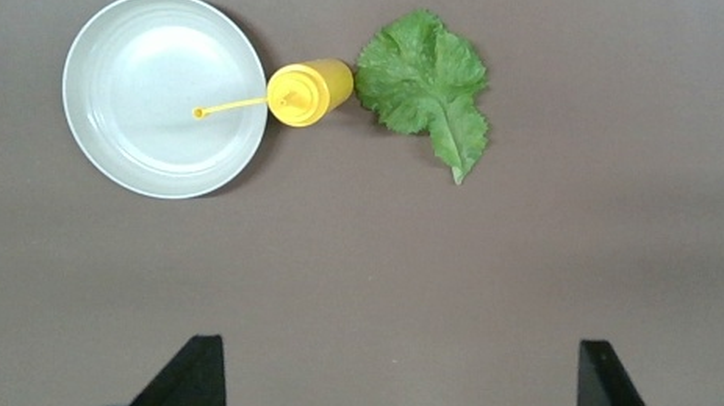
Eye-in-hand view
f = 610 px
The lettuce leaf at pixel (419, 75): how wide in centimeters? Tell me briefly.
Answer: Around 14.2 centimetres across.
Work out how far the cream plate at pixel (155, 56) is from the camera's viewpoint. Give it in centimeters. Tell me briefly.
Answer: The camera is 58.9 centimetres from the cream plate at pixel (155, 56).
